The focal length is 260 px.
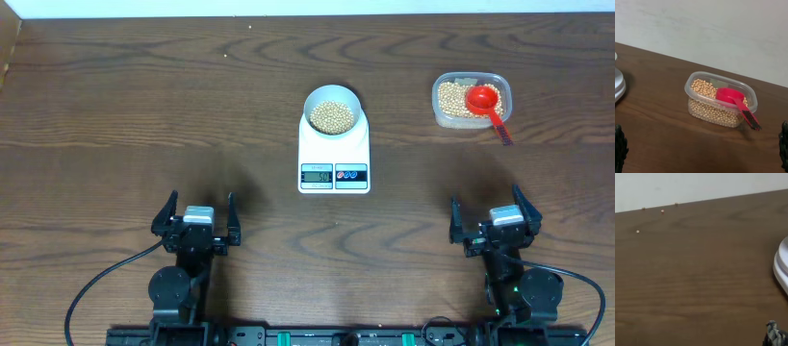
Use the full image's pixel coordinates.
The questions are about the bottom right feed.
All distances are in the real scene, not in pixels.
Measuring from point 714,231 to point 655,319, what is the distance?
23.1 centimetres

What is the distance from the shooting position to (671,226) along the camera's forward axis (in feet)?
1.70

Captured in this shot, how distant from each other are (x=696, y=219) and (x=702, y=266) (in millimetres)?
161

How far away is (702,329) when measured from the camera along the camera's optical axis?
30.7cm

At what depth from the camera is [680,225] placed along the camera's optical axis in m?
0.52

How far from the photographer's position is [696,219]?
54.0 centimetres

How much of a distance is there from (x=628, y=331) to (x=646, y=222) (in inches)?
11.25

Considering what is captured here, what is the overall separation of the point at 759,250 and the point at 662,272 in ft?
0.51

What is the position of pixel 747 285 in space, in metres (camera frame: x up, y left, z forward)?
(-0.034, -0.058, 0.371)

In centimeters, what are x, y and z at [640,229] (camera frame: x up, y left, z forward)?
(5.9, 12.2, 51.3)

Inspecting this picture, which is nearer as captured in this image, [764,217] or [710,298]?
[710,298]

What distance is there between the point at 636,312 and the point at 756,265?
0.617ft

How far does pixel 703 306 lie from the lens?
33.8 centimetres

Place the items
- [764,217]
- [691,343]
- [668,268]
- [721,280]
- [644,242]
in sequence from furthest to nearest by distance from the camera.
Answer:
[764,217] > [644,242] > [668,268] > [721,280] > [691,343]

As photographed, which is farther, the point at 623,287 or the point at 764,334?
the point at 623,287

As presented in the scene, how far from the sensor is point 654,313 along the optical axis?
0.33 metres

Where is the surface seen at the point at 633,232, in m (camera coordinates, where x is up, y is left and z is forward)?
(0.054, 0.135, 0.505)

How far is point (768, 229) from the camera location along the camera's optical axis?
0.50 meters

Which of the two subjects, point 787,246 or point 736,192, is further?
point 736,192

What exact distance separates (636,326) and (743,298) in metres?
0.14

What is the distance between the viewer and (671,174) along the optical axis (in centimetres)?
56.9

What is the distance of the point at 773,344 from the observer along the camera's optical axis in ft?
0.34

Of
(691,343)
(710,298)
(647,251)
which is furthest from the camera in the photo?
(647,251)
